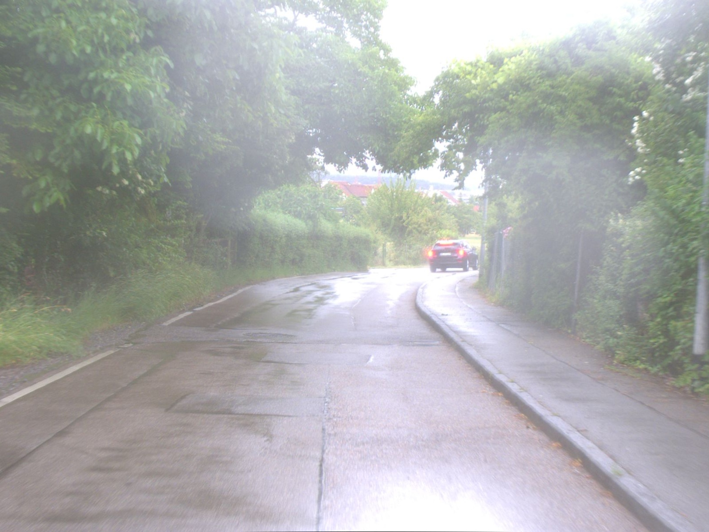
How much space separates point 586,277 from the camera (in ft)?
73.9

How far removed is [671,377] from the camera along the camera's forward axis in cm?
1600

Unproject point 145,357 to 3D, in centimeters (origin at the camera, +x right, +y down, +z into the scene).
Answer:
(-266, 116, 1933)

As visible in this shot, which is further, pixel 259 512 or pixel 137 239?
pixel 137 239

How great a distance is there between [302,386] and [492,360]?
346 cm

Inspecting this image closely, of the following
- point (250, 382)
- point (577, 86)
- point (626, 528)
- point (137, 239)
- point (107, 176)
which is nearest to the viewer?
point (626, 528)

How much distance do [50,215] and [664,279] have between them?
753 cm

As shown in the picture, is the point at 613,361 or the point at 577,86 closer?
the point at 613,361

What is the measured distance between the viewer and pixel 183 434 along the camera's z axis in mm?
11831

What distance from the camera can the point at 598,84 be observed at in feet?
70.4

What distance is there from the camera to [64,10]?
18748 mm

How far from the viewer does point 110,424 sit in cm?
1230

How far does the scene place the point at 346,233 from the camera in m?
59.4

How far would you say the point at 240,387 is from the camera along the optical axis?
51.8 feet

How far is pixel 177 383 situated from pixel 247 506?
7.36m

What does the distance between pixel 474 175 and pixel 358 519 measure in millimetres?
14093

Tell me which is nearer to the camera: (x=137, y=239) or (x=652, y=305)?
(x=652, y=305)

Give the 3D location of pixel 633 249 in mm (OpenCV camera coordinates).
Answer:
(3562, -206, 19350)

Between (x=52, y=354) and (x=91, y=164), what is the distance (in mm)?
2444

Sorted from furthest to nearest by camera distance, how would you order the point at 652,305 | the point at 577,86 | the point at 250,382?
the point at 577,86 → the point at 652,305 → the point at 250,382

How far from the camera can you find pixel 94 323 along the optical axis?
19.7 meters

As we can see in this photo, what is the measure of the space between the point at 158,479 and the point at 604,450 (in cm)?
310

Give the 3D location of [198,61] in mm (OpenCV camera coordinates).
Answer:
(-2061, -2686, 20070)
